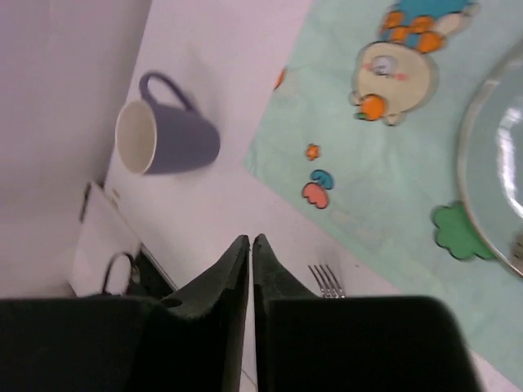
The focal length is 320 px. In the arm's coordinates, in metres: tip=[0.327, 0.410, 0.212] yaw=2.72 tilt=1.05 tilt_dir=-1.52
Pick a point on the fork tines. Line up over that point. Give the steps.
Fork tines: at (327, 280)
Going straight down, the gripper lands at: (380, 220)
Offset right in the picture ≈ -0.055 m
Offset up in the picture ≈ -0.062 m
Picture right, in the arm's axes = (cos(yaw), sin(yaw)) = (cos(2.72), sin(2.72)) = (-0.912, 0.409)
Picture up, in the arm's axes = (-sin(yaw), cos(yaw)) = (-0.409, -0.912)
Move = offset right × picture right + offset up × picture up = -0.055 × (-0.912, 0.409) + (-0.062) × (-0.409, -0.912) = (0.076, 0.034) m
New position = tip + move = (0.327, 0.410) + (0.076, 0.034) = (0.403, 0.444) m
Distance to move = √(0.076² + 0.034²) = 0.083 m
Lined up before the move (within 0.02 m)? 0.083 ≥ 0.02, so no
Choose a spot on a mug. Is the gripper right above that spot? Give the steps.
Mug: at (167, 135)
Going straight down, the gripper lands at: (380, 220)
Offset right in the picture ≈ -0.183 m
Offset up in the picture ≈ 0.086 m
Picture right, in the arm's axes = (cos(yaw), sin(yaw)) = (cos(2.72), sin(2.72)) = (-0.912, 0.409)
Picture up, in the arm's axes = (-sin(yaw), cos(yaw)) = (-0.409, -0.912)
Move = offset right × picture right + offset up × picture up = -0.183 × (-0.912, 0.409) + 0.086 × (-0.409, -0.912) = (0.132, -0.153) m
New position = tip + move = (0.327, 0.410) + (0.132, -0.153) = (0.459, 0.257) m
Distance to move = √(0.132² + (-0.153)²) = 0.202 m
Lined up (within 0.02 m)? 0.202 ≥ 0.02, so no
